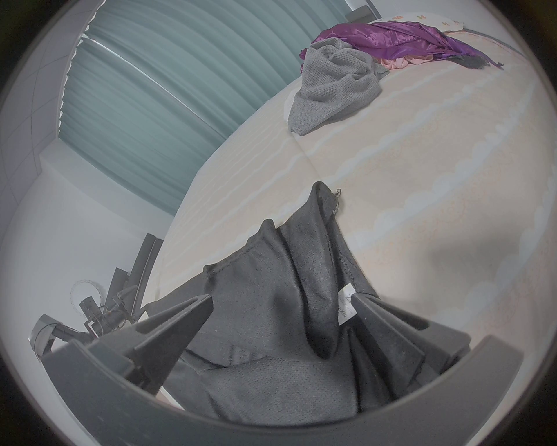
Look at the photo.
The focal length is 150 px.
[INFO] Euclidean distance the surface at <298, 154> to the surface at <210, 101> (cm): 142
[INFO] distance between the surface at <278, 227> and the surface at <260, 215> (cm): 6
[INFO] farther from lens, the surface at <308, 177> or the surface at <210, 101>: surface at <210, 101>
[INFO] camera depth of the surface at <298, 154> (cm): 22
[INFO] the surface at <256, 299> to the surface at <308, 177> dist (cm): 15
